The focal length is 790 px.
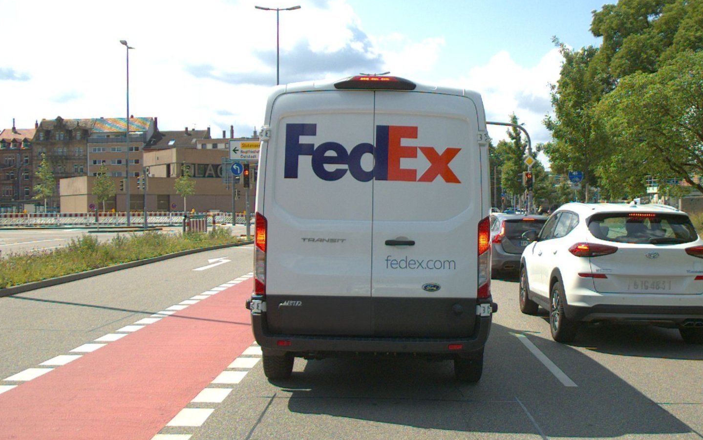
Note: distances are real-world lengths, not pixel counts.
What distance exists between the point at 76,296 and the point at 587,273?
900 cm

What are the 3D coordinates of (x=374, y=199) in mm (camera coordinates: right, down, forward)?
(188, -153, 6248)

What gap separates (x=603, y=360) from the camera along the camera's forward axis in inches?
323

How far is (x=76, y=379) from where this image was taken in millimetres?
7283

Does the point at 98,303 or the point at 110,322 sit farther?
the point at 98,303

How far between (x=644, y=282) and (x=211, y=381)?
4892 mm

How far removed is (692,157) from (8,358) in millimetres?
33821

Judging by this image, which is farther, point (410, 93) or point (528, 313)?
point (528, 313)

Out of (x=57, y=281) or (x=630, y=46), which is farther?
(x=630, y=46)

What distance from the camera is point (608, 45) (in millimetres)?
66427

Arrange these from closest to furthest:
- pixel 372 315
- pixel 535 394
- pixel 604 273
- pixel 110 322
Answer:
pixel 372 315 → pixel 535 394 → pixel 604 273 → pixel 110 322

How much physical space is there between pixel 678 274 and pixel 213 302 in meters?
7.39

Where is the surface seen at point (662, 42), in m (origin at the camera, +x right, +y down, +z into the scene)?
(25.44, -13.83, 63.01)

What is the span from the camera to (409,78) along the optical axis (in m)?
6.22

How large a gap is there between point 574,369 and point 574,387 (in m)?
0.83

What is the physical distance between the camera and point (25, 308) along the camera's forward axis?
12154 mm

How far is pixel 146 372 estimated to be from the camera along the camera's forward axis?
7535mm

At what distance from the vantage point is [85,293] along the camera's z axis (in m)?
14.3

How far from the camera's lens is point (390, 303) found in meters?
6.15

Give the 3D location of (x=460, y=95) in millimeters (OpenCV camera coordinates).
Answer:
(887, -963, 6351)

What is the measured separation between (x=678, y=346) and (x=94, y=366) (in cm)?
631

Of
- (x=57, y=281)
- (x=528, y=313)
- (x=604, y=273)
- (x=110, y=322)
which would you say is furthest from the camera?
(x=57, y=281)

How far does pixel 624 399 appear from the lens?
641 cm
